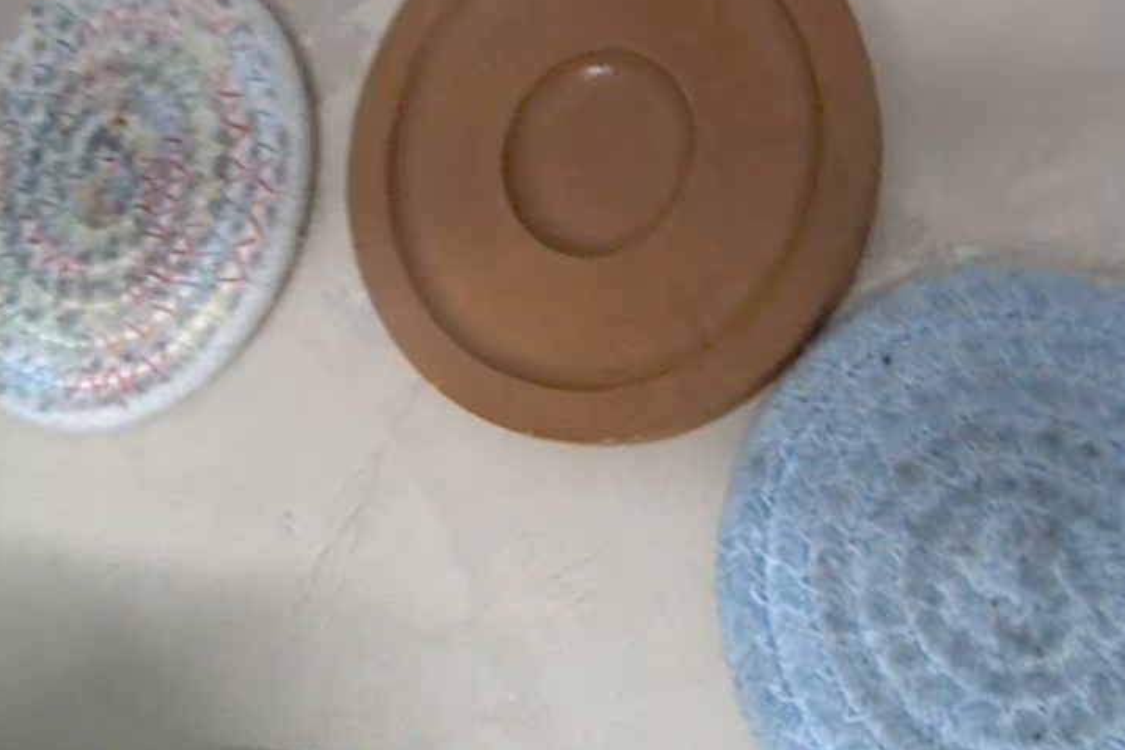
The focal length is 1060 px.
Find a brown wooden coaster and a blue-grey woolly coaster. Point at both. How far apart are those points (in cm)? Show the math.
Brown wooden coaster: pixel (621, 90), depth ≈ 21.7 cm
Blue-grey woolly coaster: pixel (1050, 562), depth ≈ 18.6 cm
Gap across the image ≈ 11.1 cm
Depth gap = 21.7 − 18.6 = 3.1 cm
Distance = √(gap across the image² + depth gap²) = √(11.1² + 3.1²) = 11.5 cm
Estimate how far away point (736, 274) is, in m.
0.20
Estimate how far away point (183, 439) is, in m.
0.24
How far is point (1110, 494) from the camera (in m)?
0.18
